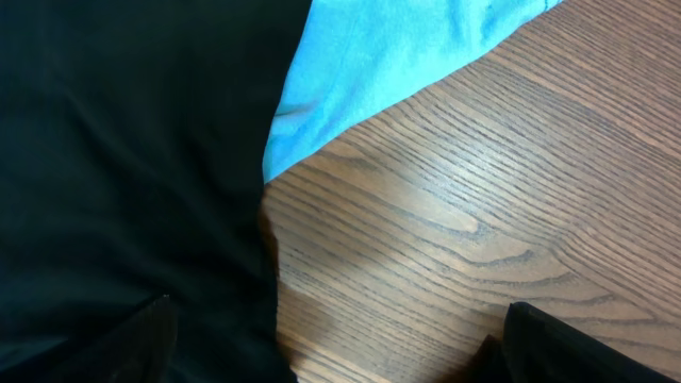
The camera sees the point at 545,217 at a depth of 21.4 cm.
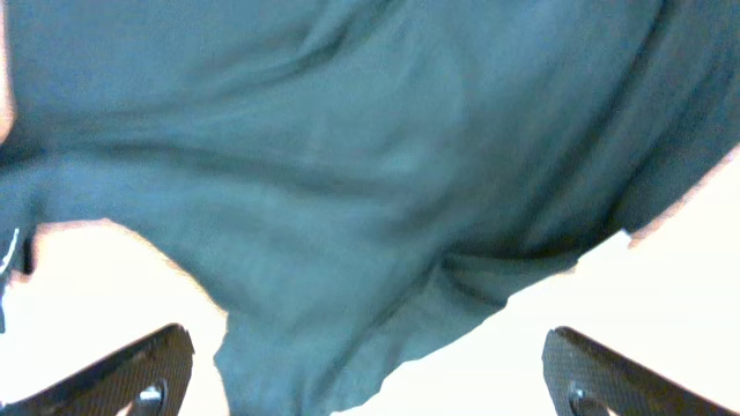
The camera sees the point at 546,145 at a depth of 21.3 cm.
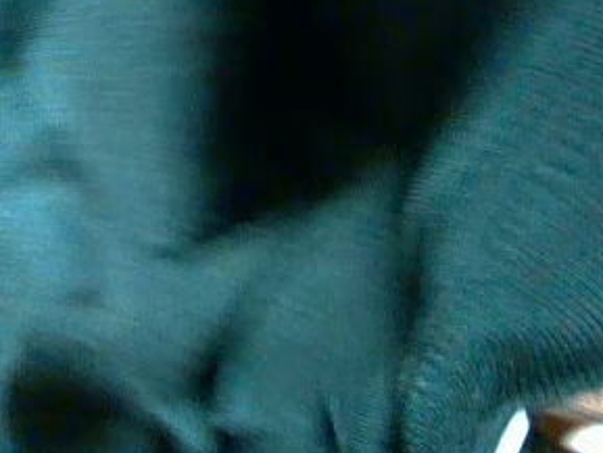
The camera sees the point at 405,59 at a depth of 9.7 cm.
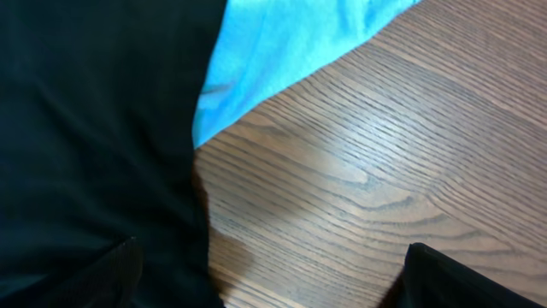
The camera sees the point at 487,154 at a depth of 21.1 cm.
